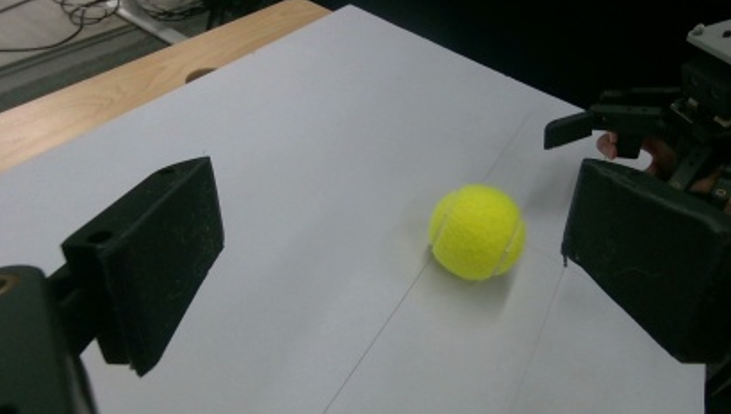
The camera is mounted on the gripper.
In the real scene, the spot at 485,75 and the spot at 485,159 are separated by one hundred seventy-three millimetres, point to point.
Along the camera's viewing axis, the spot at 405,118 is four hundred ten millimetres out.
Looking at the spot at 578,129 and the spot at 15,190, what sits nearer the lens is the spot at 15,190.
Relative to the camera, the spot at 259,293 sits at a depth of two hundred fifty-seven millimetres.
Straight-line distance, the spot at 257,125 to the spot at 405,118: one hundred fifty-two millimetres.
Of the spot at 485,75 and the spot at 485,159, the lower depth value goes to the spot at 485,159.
The depth of the spot at 257,125 is three hundred sixty-four millimetres.
In the real scene, the spot at 15,190 and the spot at 578,129 are separated by four hundred thirty-eight millimetres, point to point.
